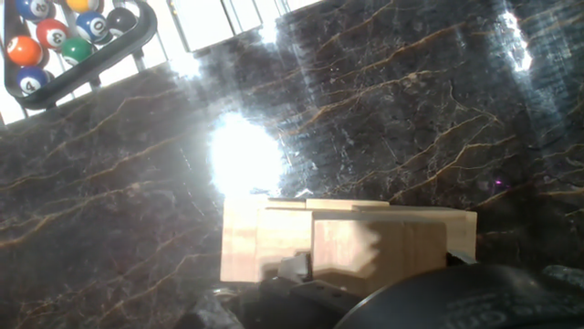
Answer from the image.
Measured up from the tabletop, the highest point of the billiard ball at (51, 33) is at 0.7 inches.
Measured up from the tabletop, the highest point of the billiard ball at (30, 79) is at 0.7 inches.
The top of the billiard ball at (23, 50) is 0.9 inches above the tabletop.
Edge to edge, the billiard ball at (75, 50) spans 0.9 inches.
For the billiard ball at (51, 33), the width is 1.0 inches.
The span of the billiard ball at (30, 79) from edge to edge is 0.9 inches.
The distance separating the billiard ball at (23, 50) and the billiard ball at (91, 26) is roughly 2.5 inches.
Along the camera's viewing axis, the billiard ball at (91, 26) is 13.7 inches out.
